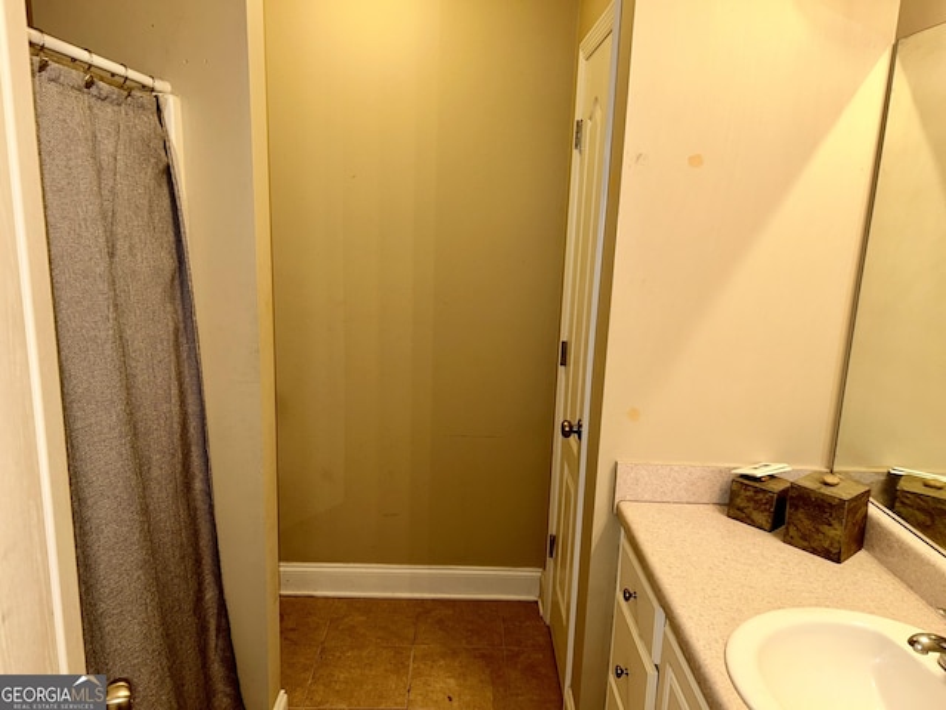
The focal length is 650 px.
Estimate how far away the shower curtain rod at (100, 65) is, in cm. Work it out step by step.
Endpoints: (27, 35), (172, 93)
True span ≈ 31.9 cm
Span in pixels = √((172 − 27)² + (93 − 35)²) = 156 px
Depth = focal length × true span ÷ span in pixels = 650 × 31.9 ÷ 156 = 132.9 cm
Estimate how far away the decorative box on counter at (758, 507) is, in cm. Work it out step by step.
Endpoints: (726, 505), (786, 504)
True span ≈ 14.2 cm
Span in pixels = √((786 − 726)² + (505 − 504)²) = 60 px
Depth = focal length × true span ÷ span in pixels = 650 × 14.2 ÷ 60 = 153.8 cm
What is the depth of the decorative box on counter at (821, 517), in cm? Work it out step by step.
Endpoints: (836, 475), (824, 559)
True span ≈ 18.3 cm
Span in pixels = √((836 − 824)² + (559 − 475)²) = 85 px
Depth = focal length × true span ÷ span in pixels = 650 × 18.3 ÷ 85 = 139.9 cm
